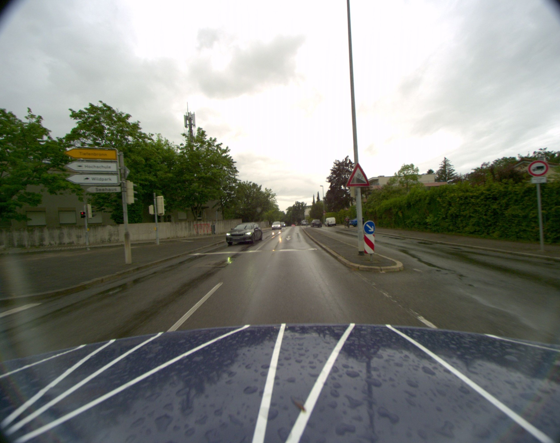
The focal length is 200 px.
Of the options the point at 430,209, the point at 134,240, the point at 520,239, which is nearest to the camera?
the point at 520,239

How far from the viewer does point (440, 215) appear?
14308mm

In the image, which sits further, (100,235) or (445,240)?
(100,235)

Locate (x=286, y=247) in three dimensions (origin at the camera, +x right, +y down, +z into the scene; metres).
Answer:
(0.39, 1.53, 12.04)

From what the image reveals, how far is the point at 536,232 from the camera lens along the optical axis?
8691mm

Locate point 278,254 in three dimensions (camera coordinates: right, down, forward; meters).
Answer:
(-0.04, 1.58, 9.72)

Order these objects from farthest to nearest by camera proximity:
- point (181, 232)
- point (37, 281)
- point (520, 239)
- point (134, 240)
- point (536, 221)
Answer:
point (181, 232) → point (134, 240) → point (520, 239) → point (536, 221) → point (37, 281)

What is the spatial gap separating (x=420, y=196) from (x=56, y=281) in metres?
20.8

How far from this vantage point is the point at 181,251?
11442 mm

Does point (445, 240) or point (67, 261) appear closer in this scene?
point (67, 261)

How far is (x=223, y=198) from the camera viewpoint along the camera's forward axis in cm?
3094

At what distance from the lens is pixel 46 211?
2281 centimetres

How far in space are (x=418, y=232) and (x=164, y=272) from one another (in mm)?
18215

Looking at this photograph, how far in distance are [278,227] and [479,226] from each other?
30.2 m

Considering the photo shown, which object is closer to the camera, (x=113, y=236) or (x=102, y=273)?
(x=102, y=273)

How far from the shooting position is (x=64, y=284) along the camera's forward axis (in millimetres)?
5810

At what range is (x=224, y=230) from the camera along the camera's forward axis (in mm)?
29971

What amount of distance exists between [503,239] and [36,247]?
3083cm

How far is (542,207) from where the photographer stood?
8.57m

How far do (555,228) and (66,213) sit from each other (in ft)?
128

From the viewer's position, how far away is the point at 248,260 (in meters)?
8.78

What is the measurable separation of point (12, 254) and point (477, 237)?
96.6ft

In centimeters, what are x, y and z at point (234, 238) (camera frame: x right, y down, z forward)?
(-304, 112, 1374)
